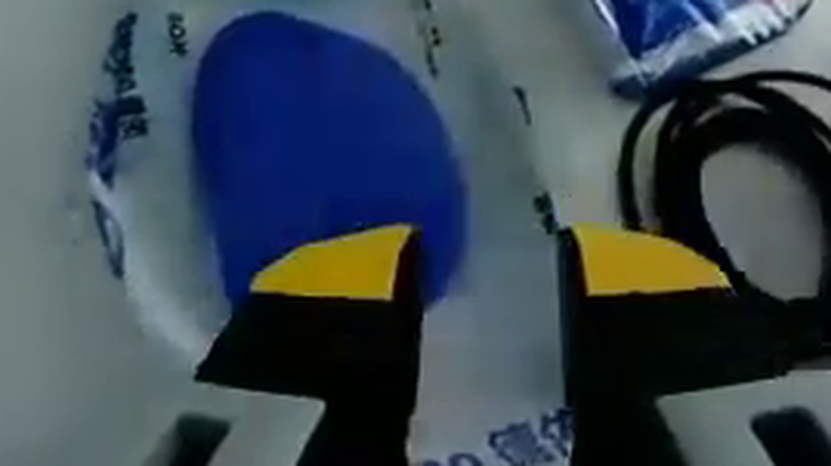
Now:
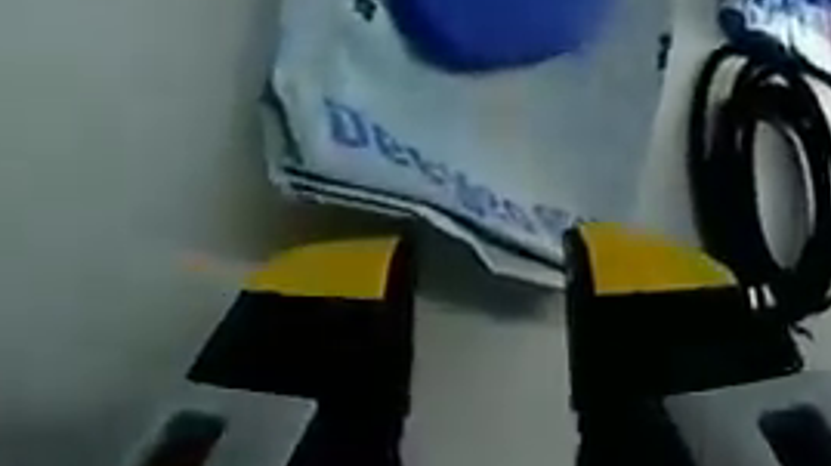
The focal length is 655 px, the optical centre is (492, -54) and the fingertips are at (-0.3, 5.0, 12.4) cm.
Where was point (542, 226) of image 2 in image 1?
[498, 461]
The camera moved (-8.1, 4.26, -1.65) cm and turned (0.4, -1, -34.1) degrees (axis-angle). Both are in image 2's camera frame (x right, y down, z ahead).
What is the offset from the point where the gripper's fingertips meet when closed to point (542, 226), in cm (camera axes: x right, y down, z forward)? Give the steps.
Same point in image 1: (498, 461)
Lens distortion: too large to triangulate
Depth by eye ≈ 14.1 cm
Right of the camera ≈ 1.2 cm
Down from the camera ≈ 6.5 cm
Offset = (right, down, depth) - fingertips = (1.2, 6.5, 14.1) - (-0.3, 5.0, 12.4) = (1.5, 1.5, 1.7) cm
If I closed now, would that point be between the fingertips? no
